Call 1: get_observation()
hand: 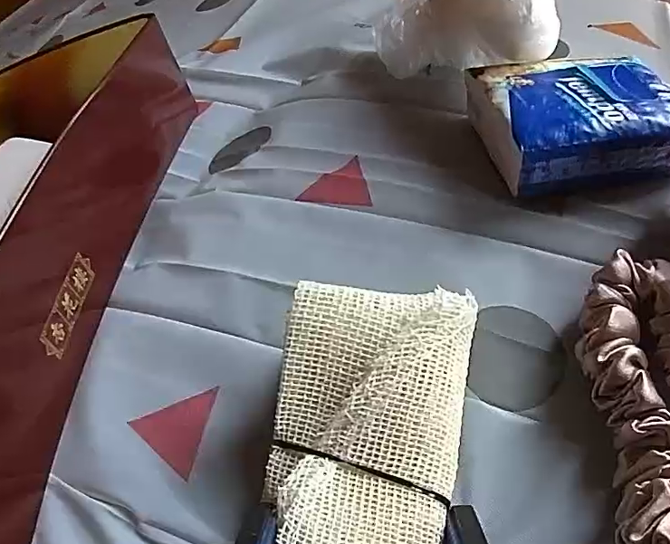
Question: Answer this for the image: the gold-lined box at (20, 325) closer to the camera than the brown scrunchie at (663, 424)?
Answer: No

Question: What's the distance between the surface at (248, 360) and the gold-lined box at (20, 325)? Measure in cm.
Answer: 6.7 centimetres

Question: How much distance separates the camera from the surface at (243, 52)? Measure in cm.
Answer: 28.2 centimetres

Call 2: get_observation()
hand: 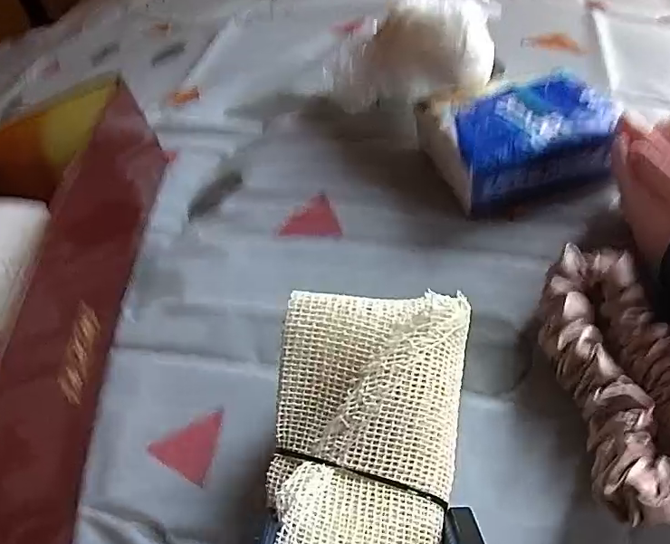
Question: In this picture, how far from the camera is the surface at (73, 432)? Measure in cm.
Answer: 16.0 centimetres

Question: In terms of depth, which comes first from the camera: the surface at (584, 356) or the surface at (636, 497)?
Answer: The surface at (636, 497)

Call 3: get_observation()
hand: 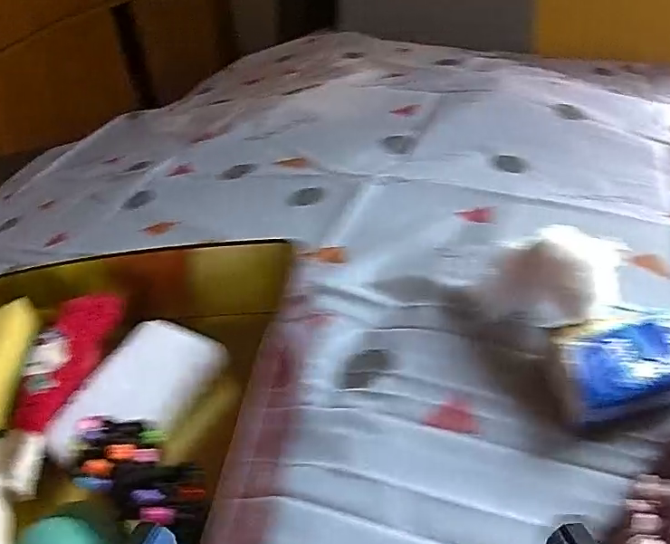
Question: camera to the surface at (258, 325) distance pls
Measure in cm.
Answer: 32.2 centimetres

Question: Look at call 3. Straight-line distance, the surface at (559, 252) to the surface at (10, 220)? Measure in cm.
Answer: 58.3 centimetres

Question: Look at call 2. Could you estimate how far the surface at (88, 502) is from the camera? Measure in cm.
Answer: 15.4 centimetres

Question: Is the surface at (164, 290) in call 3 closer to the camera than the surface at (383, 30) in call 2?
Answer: No

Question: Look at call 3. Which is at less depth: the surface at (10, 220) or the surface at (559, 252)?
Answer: The surface at (559, 252)

